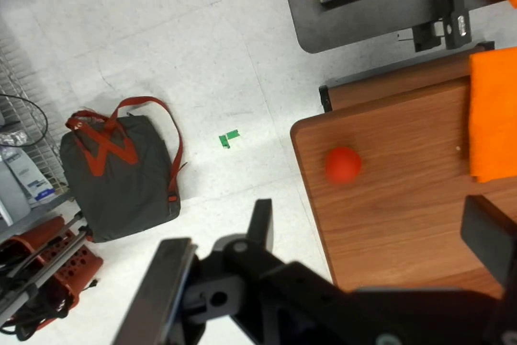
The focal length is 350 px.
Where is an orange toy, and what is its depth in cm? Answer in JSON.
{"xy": [342, 165], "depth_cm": 39.7}
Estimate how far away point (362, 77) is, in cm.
109.8
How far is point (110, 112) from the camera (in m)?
1.135
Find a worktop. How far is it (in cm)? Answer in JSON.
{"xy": [402, 201], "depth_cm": 45.0}
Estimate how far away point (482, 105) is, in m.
0.385
